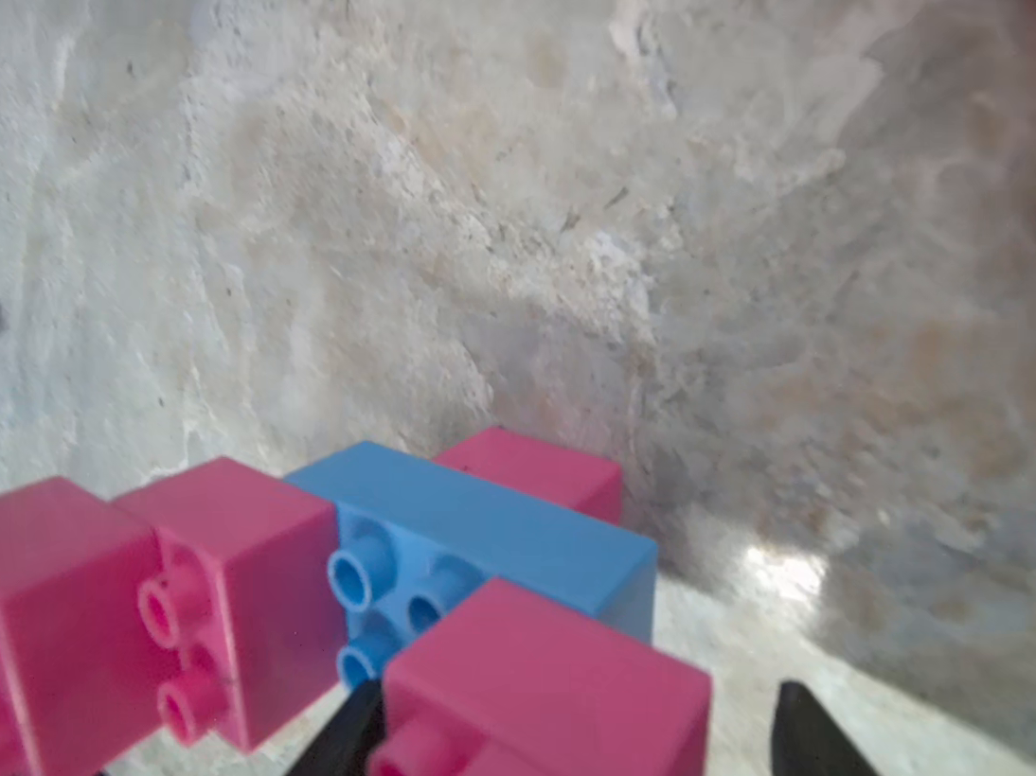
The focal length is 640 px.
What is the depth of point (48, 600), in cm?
8.3
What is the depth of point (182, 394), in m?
0.196
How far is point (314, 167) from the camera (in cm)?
14.4
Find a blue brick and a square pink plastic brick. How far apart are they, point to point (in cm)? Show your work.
Blue brick: pixel (438, 531), depth ≈ 9.4 cm
Square pink plastic brick: pixel (16, 609), depth ≈ 8.0 cm
Gap in the image plane ≈ 5.0 cm
Depth gap = 9.4 − 8.0 = 1.4 cm
Distance = √(gap in the image plane² + depth gap²) = √(5.0² + 1.4²) = 5.2 cm
